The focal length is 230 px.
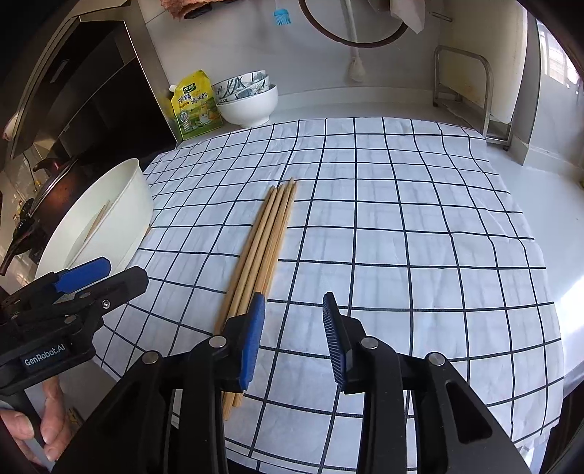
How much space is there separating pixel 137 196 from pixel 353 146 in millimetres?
310

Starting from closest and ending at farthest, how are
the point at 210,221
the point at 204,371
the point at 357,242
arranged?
the point at 204,371
the point at 357,242
the point at 210,221

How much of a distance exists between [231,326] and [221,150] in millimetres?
369

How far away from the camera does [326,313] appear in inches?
4.22

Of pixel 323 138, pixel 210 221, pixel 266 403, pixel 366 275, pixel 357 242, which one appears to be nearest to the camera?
pixel 266 403

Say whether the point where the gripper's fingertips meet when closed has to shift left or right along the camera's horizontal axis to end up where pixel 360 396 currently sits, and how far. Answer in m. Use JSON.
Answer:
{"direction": "right", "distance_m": 0.042}

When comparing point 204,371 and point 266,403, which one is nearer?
point 204,371

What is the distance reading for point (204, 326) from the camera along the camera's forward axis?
6.71 inches

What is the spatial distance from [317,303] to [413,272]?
8.2 centimetres

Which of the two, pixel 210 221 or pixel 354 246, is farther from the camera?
pixel 210 221

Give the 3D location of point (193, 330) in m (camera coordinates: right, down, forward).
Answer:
(-0.085, 0.070, 0.169)

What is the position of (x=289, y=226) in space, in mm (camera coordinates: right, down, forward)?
(-4, -22, 220)

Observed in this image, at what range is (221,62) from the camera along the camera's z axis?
379 mm

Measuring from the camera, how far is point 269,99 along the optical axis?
14.75 inches

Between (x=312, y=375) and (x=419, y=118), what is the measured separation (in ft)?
1.540

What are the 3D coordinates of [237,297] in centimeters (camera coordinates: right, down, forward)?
(-4.5, 3.9, 17.3)

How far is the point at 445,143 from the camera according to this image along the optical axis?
25.4 cm

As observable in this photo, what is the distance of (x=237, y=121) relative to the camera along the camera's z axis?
0.404 meters

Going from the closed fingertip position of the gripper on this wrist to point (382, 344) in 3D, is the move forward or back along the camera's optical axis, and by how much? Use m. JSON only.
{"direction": "back", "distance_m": 0.054}

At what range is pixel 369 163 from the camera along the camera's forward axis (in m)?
0.262

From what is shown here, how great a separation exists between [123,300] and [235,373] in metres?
0.088

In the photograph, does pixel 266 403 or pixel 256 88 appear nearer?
pixel 266 403

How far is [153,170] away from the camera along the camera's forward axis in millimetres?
410

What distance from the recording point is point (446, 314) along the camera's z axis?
5.28 inches

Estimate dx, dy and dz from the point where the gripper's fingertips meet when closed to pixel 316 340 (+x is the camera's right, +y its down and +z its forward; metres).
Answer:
(0.015, 0.028, 0.019)

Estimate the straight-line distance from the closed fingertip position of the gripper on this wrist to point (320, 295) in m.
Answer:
0.044
